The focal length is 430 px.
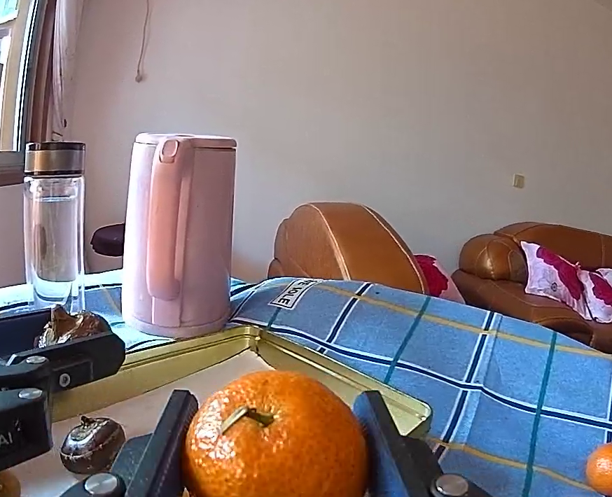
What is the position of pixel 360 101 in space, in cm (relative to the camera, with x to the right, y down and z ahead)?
(34.0, -90.6, 252.4)

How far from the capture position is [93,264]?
236.7 cm

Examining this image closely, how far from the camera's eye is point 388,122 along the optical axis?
8.427 feet

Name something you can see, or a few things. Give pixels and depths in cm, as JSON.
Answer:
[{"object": "large orange", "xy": [277, 460], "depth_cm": 7.9}]

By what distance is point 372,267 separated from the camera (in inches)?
53.02

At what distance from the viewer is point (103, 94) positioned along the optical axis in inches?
90.82

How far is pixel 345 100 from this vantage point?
2513mm

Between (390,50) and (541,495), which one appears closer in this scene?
(541,495)

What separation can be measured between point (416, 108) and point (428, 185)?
1.651 feet

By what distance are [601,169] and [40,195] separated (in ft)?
11.869

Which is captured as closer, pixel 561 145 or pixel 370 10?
pixel 370 10

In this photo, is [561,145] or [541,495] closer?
[541,495]

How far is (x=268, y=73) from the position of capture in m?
2.426

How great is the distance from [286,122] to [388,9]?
1026 mm

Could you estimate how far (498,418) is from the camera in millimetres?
338

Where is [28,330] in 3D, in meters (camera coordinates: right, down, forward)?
(-0.129, 0.036, 0.168)

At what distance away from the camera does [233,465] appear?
0.259 feet

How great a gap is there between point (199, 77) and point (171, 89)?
0.612 feet
